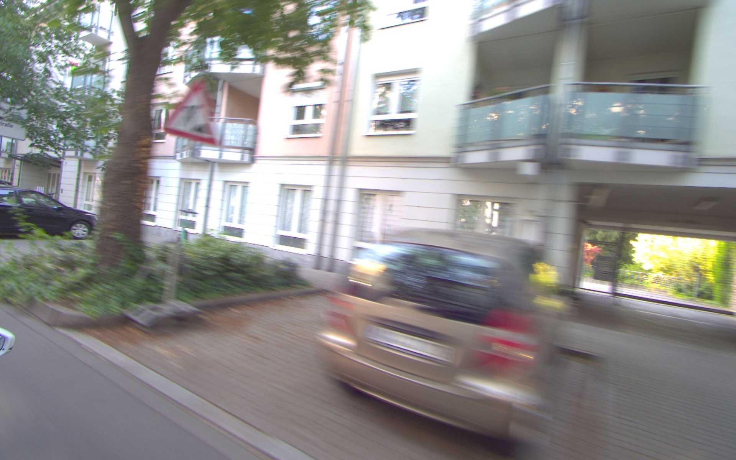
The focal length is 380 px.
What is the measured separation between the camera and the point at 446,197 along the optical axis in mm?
9028

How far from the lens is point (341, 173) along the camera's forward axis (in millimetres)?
10570

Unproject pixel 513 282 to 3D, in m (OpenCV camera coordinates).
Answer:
(1.02, 0.29, 2.68)

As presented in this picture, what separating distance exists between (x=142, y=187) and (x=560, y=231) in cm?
744

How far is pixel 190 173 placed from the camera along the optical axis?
14.6 m

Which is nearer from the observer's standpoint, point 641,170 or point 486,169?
point 641,170

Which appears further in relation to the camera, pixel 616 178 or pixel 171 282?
pixel 616 178

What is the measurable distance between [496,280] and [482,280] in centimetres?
10

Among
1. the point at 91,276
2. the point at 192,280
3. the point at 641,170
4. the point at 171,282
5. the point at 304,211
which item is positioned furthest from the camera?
the point at 304,211

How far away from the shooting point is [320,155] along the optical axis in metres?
11.2

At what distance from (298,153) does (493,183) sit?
6020 millimetres

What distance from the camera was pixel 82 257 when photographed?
6052 mm

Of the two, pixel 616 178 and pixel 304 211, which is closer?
pixel 616 178

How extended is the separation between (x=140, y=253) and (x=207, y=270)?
109 centimetres

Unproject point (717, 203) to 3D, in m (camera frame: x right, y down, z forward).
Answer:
(7.70, -0.79, 8.38)

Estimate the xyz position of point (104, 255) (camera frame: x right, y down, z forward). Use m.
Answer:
(-3.47, 0.19, 4.96)

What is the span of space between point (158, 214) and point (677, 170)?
1669 cm

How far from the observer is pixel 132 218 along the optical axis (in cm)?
507

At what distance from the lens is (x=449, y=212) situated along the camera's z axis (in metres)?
8.97

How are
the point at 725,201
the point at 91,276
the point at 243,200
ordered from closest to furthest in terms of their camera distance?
the point at 91,276, the point at 725,201, the point at 243,200

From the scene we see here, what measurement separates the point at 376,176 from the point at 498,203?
3238 mm

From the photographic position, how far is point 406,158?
9.58m

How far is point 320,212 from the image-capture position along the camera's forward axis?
1107cm
